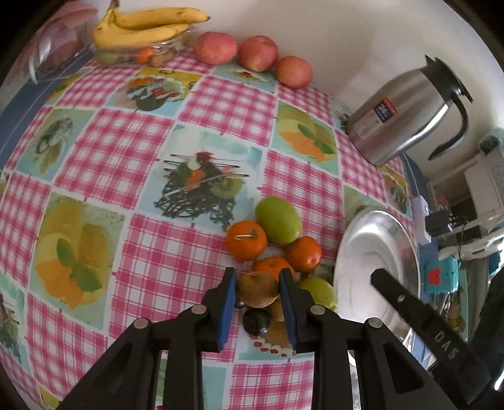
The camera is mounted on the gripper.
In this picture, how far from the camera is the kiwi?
0.112 meters.
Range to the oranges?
0.162 meters.
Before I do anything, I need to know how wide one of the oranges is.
0.036 meters.
